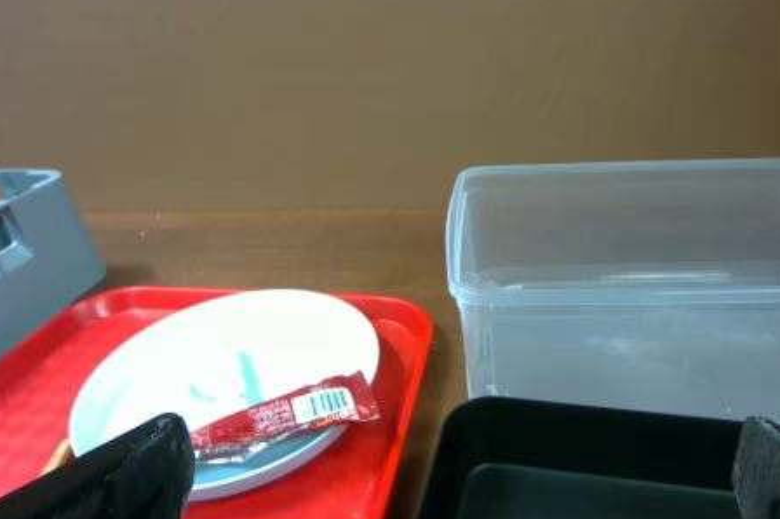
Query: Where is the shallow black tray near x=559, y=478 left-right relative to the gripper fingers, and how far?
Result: 51 mm to the right
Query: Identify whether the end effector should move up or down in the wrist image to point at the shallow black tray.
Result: Down
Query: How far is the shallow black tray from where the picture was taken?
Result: 300 mm
